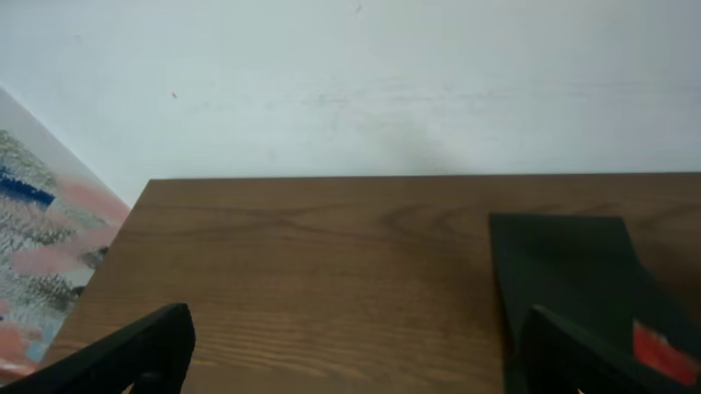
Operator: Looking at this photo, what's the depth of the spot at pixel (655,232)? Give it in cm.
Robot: around 53.3cm
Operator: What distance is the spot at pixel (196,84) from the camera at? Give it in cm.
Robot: around 62.3cm
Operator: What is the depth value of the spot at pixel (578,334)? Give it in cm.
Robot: around 7.4cm
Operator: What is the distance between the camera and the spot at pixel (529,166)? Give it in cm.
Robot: around 64.4cm
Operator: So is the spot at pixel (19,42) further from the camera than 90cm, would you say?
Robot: no
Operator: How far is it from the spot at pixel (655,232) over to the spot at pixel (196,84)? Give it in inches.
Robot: around 30.8in
